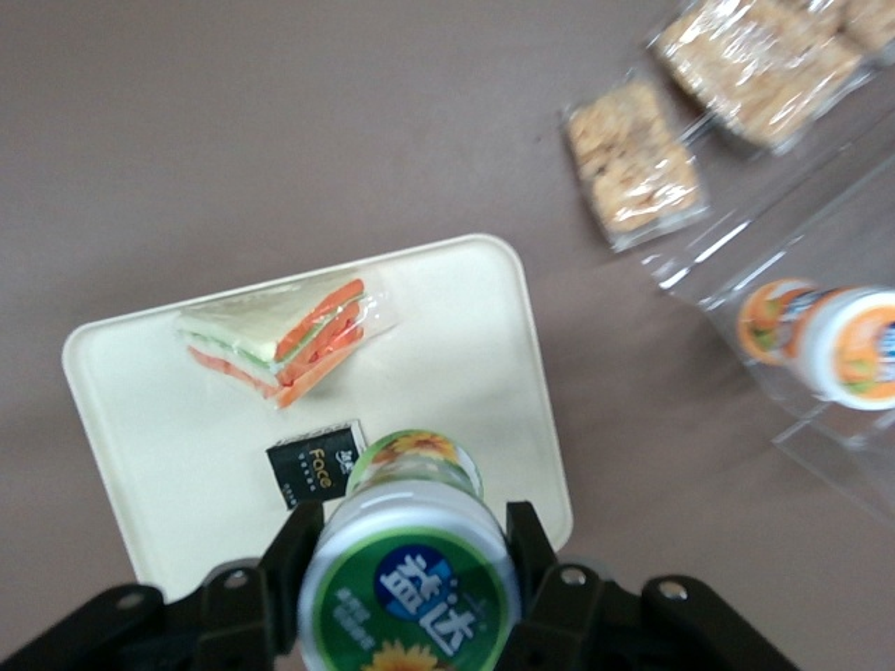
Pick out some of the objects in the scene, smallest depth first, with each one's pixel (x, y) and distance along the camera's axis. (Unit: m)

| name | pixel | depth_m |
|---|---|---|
| orange white plastic bottle | [841, 341] | 0.237 |
| wrapped sandwich | [280, 341] | 0.333 |
| clear plastic container | [820, 213] | 0.385 |
| small black box | [315, 466] | 0.417 |
| white rectangular tray | [179, 448] | 0.452 |

